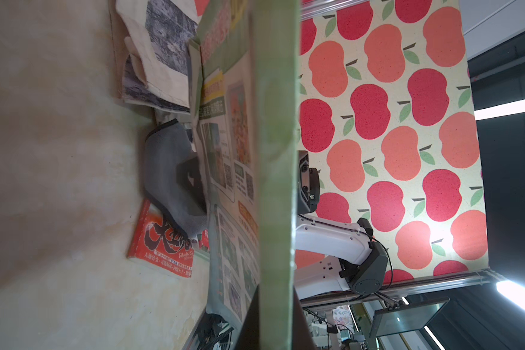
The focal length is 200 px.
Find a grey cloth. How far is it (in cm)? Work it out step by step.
Pixel: (169, 183)
Edge pixels: (162, 124), (181, 234)
Size in the image = √((181 - 162)² + (234 - 124)²) = 112 px
Real size ≈ 20.1 cm
Depth = focal length · real size / size in the image = 200 · 20.1 / 112 = 35.9 cm
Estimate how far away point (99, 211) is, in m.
0.27
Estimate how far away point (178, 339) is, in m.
0.37
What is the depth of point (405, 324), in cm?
73.3
